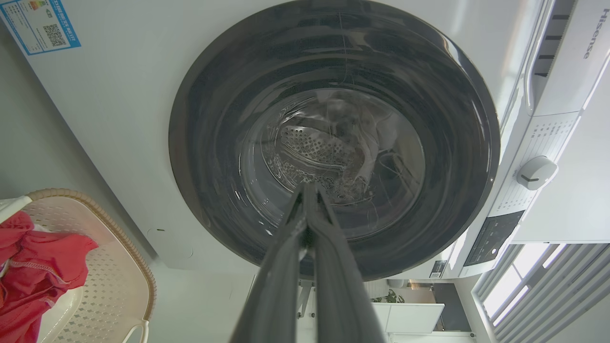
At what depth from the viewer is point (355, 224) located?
47.4cm

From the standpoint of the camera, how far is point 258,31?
270mm

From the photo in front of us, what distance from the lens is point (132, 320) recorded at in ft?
1.389

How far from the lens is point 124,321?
0.421m

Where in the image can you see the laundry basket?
[115, 281]

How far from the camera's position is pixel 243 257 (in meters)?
0.489

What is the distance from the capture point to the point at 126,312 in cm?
42.1
